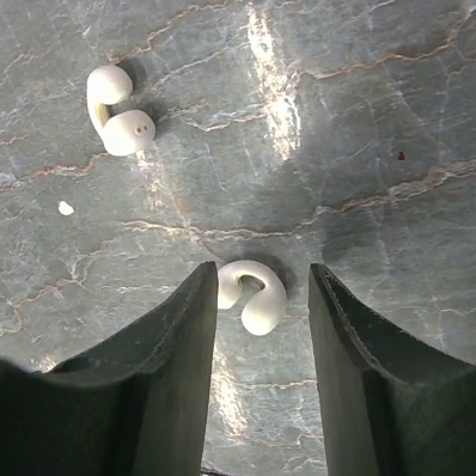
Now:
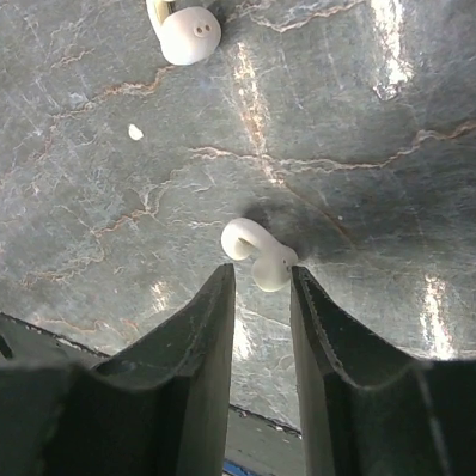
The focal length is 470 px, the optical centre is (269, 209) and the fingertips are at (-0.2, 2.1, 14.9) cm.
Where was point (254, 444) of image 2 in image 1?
out of view
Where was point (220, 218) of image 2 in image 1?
[150, 282]
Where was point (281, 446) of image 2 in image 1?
out of view
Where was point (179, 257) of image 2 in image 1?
[106, 321]
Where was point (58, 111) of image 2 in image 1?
out of view
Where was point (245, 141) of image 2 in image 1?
[174, 216]
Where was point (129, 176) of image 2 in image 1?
[57, 248]
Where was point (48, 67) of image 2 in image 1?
out of view
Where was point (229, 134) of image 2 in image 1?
[159, 210]
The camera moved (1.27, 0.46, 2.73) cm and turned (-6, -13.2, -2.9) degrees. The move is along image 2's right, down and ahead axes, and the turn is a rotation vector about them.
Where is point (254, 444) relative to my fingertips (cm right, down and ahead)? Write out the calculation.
Same point in image 1: out of view, so can't triangulate
Depth ≈ 24.9 cm
Right of the camera ≈ -0.8 cm
Down from the camera ≈ 12.6 cm
From the fingertips = (right, down, depth) − fingertips = (-0.8, 12.6, 24.9) − (-0.2, 2.1, 14.9) = (-0.6, 10.5, 10.0) cm
Between the fingers? no
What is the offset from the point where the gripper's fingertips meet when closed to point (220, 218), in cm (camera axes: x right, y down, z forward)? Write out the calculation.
Same point in image 1: (150, 282)
Lens distortion: small
With the camera's turn undone = (150, 282) rotated by (6, 13.2, 2.9) degrees = (259, 227)
Shift in x = 259 − 220 = 39 px
Pixels from centre = 259 − 269 = -10 px
Depth = (focal length × move right − pixels from centre × move ahead) / shift = (470 × 1.27 − (-10) × 2.73) / 39 = (596.9 − (-27.3)) / 39 = 624.2 / 39 = 16.0 cm
Right of the camera = (x − centre x) × depth / focal length = (220 − 269) × 16.0 / 470 = -1.7 cm
Down from the camera = (y − centre y) × depth / focal length = (218 − 209) × 16.0 / 470 = 0.3 cm
From the fingertips = (right, down, depth) − fingertips = (-1.7, 0.3, 16.0) − (-0.2, 2.1, 14.9) = (-1.5, -1.8, 1.1) cm
Between the fingers? no
